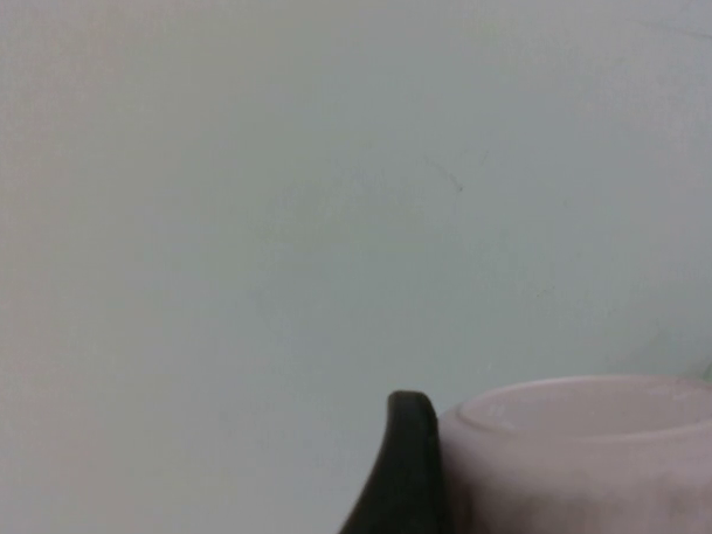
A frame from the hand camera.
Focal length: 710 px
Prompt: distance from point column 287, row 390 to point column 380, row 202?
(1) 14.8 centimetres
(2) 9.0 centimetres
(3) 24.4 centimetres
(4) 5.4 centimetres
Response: (1)

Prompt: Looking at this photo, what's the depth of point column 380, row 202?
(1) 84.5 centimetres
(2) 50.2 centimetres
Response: (2)

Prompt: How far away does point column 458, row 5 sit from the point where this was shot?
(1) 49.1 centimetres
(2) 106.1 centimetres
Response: (1)

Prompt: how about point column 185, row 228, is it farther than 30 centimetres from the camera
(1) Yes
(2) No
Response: (1)

